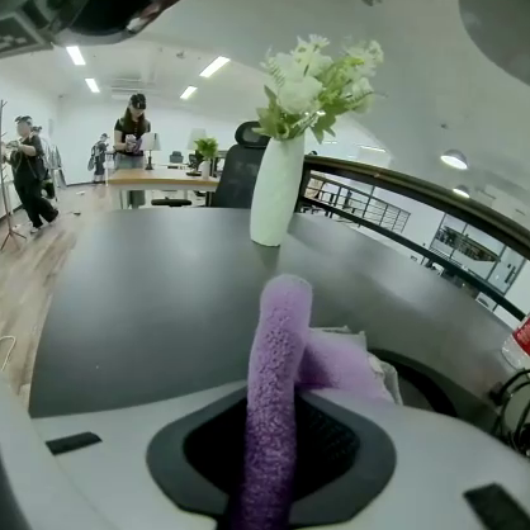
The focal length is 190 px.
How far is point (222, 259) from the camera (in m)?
0.262
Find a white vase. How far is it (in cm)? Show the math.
Location: (277, 195)
Endpoints: (254, 184), (298, 193)
Size in pixels = sqrt((298 - 254)**2 + (193 - 184)**2) = 45 px
Actual size ~ 7.2 cm
Distance = focal length * actual size / size in pixels = 190 * 7.2 / 45 = 30.4 cm
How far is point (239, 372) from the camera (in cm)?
13.0
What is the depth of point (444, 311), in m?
0.289
